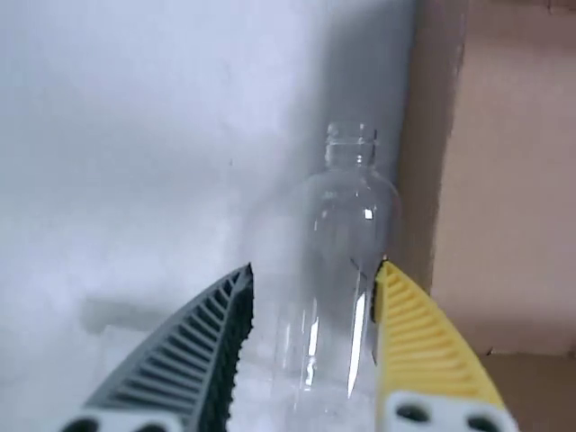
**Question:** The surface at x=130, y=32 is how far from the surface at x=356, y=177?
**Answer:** Around 0.103m, point to point.

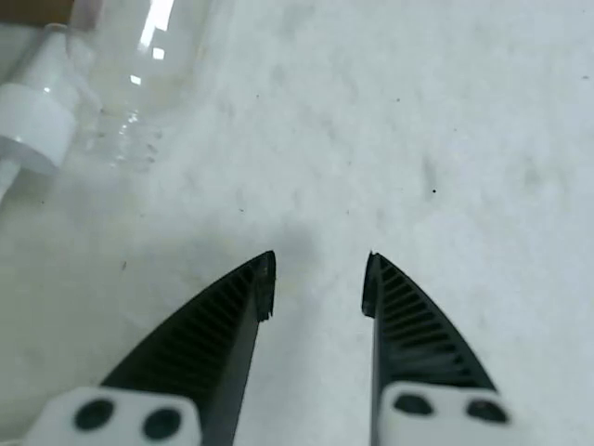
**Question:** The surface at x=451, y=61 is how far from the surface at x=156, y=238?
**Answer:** Around 0.129m, point to point.

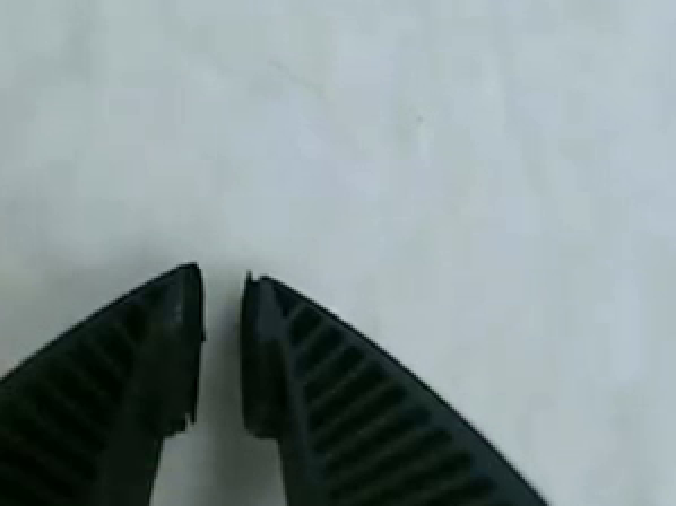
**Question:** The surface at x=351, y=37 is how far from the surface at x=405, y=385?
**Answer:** Around 0.043m, point to point.

